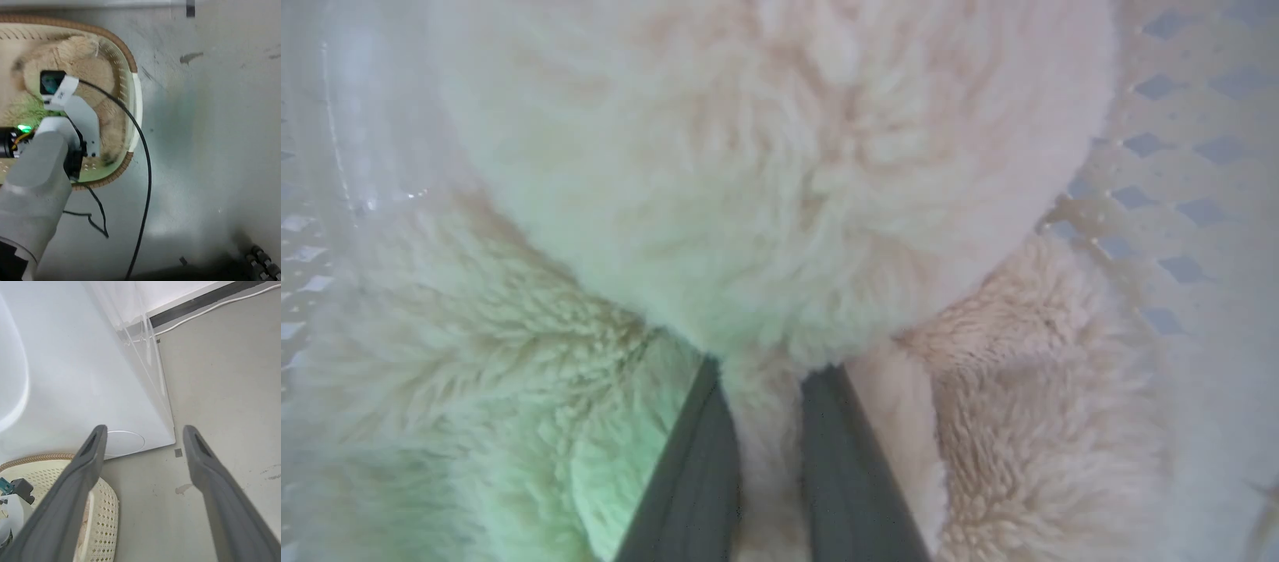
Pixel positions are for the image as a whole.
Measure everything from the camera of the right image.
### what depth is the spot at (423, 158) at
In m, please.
0.145m.

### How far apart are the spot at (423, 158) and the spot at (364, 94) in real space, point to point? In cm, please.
3.2cm.

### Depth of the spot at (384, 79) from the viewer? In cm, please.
13.7cm.

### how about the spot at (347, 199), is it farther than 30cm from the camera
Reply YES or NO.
NO.

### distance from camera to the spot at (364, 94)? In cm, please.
13.8cm.

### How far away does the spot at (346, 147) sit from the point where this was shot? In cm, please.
14.3cm.

